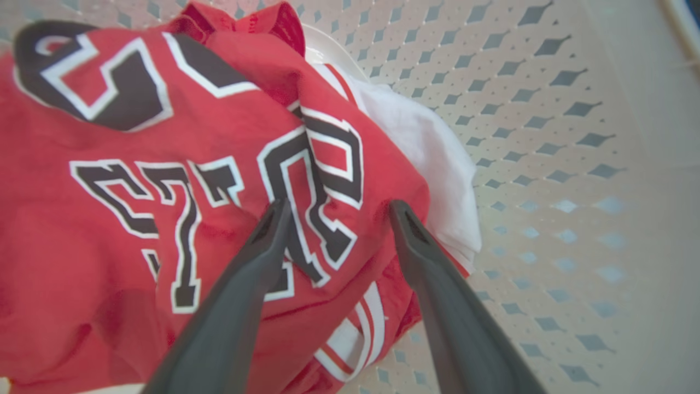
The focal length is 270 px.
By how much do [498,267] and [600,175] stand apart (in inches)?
2.17

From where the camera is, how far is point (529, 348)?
9.5 cm

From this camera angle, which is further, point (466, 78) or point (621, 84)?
point (466, 78)

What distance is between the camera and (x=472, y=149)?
0.124 m

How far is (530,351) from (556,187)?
2.45 inches

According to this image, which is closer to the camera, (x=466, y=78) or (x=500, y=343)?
(x=500, y=343)

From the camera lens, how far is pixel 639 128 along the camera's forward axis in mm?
75

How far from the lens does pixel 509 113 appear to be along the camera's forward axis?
104mm

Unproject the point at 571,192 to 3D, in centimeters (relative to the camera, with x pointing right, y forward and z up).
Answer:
(8.4, 9.8, -0.1)

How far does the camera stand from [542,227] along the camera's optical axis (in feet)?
0.358

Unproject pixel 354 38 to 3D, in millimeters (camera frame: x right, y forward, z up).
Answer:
(2, 138, 79)

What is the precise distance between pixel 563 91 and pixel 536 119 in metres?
0.013

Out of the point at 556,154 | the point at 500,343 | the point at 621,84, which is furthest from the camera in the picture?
the point at 556,154

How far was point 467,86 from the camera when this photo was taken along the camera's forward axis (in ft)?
0.367

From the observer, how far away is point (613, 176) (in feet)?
0.280

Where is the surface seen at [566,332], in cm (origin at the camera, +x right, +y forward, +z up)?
(7.5, 8.9, -5.0)

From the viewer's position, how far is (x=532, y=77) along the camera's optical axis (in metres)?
0.092

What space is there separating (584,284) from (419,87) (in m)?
0.104

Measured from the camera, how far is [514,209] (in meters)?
0.119

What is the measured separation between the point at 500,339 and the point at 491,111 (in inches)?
3.50

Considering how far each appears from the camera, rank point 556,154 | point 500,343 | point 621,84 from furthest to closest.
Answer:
point 556,154 > point 621,84 > point 500,343

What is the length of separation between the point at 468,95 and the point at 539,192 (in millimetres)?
50

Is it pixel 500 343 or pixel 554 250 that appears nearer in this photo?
pixel 500 343
